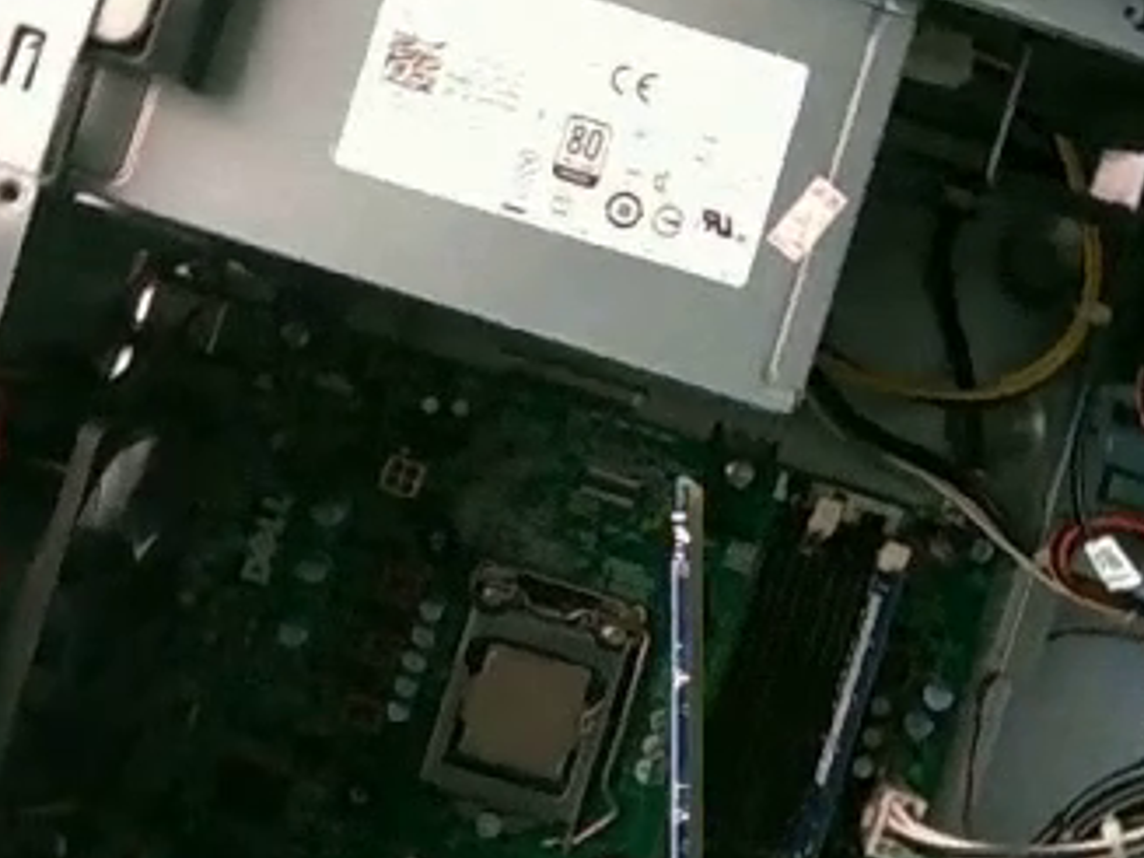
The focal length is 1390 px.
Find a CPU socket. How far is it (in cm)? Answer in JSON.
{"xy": [551, 656], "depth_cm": 38.9}
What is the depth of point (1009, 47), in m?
0.273
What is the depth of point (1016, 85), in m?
0.257
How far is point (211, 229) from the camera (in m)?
0.250
